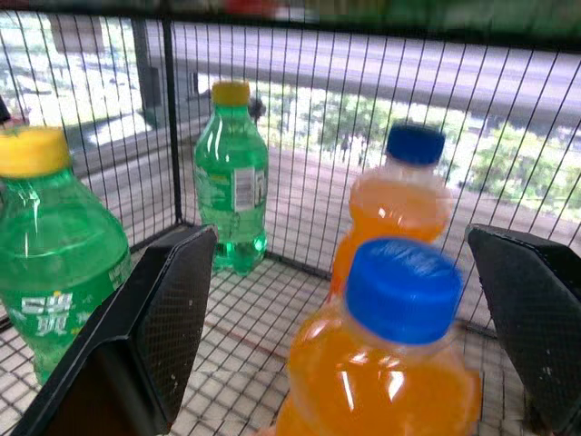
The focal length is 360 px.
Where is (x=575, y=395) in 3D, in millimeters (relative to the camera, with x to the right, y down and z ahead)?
(52, 32, 64)

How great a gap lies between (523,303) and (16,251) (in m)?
0.191

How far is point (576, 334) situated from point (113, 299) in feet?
0.274

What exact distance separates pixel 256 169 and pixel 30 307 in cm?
18.5

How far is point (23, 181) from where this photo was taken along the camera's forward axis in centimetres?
15.1

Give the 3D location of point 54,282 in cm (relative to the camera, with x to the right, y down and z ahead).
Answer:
(-10.6, 3.0, 16.2)

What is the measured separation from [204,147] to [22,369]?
19.6 centimetres

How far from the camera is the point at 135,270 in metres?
0.071

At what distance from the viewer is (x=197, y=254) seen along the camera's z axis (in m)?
0.087

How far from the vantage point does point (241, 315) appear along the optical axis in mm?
284

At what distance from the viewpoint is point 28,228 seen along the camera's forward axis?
16.0 cm

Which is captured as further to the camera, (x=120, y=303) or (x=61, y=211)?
(x=61, y=211)

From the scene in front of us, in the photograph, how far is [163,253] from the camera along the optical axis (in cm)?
7.6

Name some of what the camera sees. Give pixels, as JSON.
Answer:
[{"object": "orange soda bottle", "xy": [380, 364]}]

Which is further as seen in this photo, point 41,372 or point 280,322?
point 280,322

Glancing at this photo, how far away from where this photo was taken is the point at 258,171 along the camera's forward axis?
0.303m

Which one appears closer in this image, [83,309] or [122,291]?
[122,291]

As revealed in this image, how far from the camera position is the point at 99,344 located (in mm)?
58
